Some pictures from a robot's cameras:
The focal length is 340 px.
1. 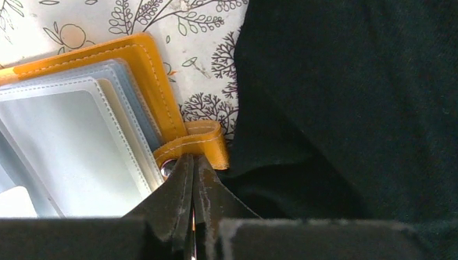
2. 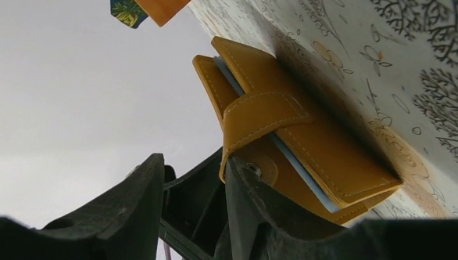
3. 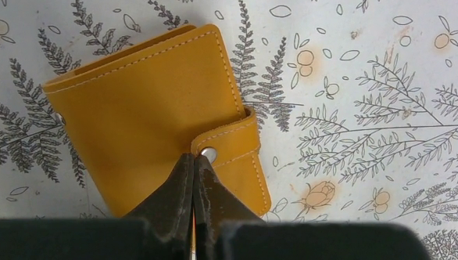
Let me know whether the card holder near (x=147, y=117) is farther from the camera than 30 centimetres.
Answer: no
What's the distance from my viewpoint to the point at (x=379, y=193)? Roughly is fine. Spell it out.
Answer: twenty-two centimetres
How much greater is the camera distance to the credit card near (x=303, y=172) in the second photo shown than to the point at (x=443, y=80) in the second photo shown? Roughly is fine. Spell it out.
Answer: eight centimetres
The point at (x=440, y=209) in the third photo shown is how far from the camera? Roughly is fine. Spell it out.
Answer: twenty-four centimetres
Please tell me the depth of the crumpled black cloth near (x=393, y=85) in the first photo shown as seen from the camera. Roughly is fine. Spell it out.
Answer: ten centimetres
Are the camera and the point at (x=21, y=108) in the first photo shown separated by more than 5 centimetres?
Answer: yes
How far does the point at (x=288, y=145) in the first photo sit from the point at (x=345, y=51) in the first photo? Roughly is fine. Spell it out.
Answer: four centimetres
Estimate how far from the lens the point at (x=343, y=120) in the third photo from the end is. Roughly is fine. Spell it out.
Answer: eleven centimetres
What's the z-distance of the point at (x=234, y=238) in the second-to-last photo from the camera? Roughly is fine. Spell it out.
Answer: twelve centimetres
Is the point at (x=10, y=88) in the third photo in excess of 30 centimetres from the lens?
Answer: no
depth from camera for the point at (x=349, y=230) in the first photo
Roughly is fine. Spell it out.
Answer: three centimetres
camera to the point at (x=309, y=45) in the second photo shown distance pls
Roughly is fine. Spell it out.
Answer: fourteen centimetres
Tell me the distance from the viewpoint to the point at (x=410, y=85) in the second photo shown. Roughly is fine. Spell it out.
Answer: nine centimetres
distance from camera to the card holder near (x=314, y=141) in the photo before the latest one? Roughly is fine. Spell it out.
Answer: sixteen centimetres
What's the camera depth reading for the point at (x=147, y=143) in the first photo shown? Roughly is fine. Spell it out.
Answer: fourteen centimetres
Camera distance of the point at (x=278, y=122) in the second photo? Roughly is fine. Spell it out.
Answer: fifteen centimetres
